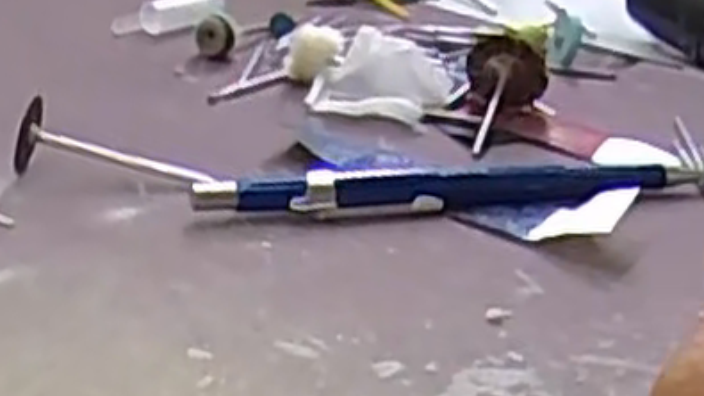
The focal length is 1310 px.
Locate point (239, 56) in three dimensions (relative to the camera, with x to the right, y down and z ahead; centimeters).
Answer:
(-3.4, -4.4, 41.0)

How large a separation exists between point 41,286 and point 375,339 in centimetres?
7.0

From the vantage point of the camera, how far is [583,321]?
27.3cm

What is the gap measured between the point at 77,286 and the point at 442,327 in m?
0.075

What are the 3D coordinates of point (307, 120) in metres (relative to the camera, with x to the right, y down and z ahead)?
(-0.012, -0.021, 0.363)

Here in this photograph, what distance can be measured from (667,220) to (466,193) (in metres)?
0.052

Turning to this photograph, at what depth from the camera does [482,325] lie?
0.880 ft

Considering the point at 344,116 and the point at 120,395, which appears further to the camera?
the point at 344,116

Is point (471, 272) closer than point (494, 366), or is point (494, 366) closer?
point (494, 366)

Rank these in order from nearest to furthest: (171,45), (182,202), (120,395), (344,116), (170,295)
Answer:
(120,395) < (170,295) < (182,202) < (344,116) < (171,45)

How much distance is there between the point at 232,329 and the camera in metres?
0.260

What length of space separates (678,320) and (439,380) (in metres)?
0.061

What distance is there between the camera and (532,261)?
0.295 meters

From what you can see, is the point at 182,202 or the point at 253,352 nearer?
the point at 253,352

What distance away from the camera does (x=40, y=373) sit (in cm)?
24.3

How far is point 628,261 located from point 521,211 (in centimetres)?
3.0

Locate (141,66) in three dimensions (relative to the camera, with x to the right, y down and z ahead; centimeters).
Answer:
(-6.2, -3.9, 39.5)

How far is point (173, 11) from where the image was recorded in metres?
0.420

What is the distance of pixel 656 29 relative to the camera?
17.90 inches

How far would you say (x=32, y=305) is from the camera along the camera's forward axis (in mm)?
265

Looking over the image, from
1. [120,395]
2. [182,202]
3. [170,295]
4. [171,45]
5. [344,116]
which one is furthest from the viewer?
[171,45]

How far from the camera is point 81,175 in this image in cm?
31.8
